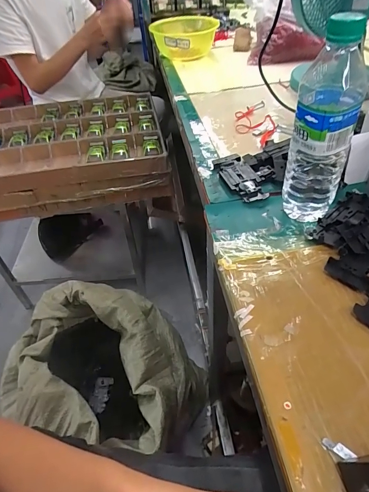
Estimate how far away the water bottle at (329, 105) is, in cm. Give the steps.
Endpoints: (355, 13), (295, 220)
True size ≈ 24.8 cm
Apparent size = √((355 - 295)² + (220 - 13)²) = 216 px
Focal length ≈ 330 px
Distance = focal length × true size / apparent size = 330 × 24.8 / 216 = 37.9 cm
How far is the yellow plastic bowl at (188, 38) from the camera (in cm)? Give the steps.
Endpoints: (148, 27), (219, 26)
True size ≈ 20.7 cm
Apparent size = √((219 - 148)² + (27 - 26)²) = 71 px
Distance = focal length × true size / apparent size = 330 × 20.7 / 71 = 96.2 cm
